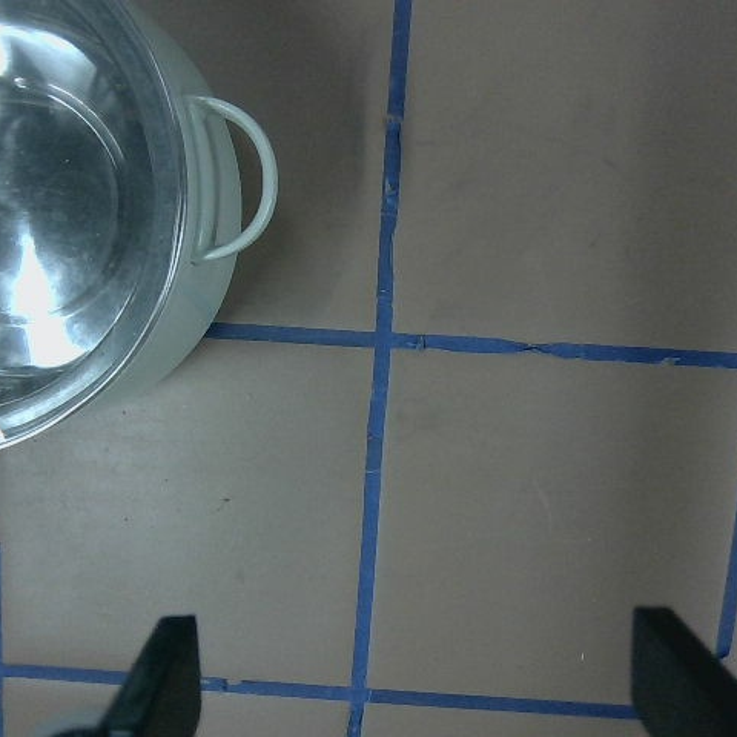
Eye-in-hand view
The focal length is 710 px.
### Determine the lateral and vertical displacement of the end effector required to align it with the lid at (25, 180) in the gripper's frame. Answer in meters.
0.197 meters left, then 0.135 meters up

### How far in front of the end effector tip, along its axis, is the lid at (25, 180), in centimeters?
25.1 centimeters

